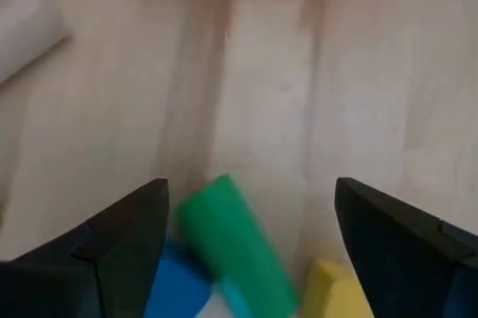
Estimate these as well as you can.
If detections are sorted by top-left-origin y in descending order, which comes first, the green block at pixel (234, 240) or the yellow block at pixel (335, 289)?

the yellow block

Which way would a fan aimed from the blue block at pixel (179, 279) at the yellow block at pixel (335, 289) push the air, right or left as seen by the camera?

right

